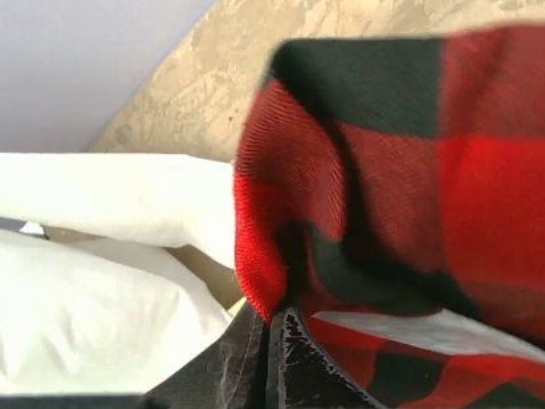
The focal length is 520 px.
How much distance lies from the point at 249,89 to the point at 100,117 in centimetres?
18.2

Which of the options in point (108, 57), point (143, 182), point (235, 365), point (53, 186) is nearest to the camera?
point (235, 365)

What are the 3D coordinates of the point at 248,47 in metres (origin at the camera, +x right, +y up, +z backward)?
(-0.021, 0.140, -0.465)

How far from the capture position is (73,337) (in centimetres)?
33.9

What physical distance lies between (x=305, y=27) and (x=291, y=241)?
342 mm

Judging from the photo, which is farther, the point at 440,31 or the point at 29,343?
the point at 440,31

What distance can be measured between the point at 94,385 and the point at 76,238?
119mm

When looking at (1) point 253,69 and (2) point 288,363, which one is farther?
(1) point 253,69

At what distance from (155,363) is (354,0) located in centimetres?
32.0

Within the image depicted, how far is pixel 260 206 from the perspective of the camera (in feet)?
0.403

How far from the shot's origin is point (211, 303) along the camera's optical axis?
0.394m

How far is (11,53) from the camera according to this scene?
1.463 ft

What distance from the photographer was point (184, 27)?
1.648 ft

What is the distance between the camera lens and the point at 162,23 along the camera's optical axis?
490 mm

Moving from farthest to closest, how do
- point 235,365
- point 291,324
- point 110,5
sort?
point 110,5, point 291,324, point 235,365

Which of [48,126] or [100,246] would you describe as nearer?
[100,246]

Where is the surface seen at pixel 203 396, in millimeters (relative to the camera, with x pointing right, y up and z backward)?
(-10, -29, -77)

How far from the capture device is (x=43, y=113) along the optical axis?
0.510 metres

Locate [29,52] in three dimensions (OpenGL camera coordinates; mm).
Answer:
(-207, 130, -453)

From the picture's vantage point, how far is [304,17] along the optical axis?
437 mm

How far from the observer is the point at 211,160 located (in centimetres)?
47.4

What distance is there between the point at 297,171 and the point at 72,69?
0.424 meters

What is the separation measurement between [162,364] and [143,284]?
6.2 centimetres
